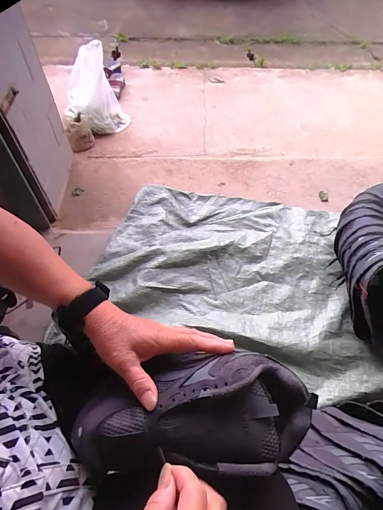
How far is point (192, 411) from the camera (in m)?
0.288
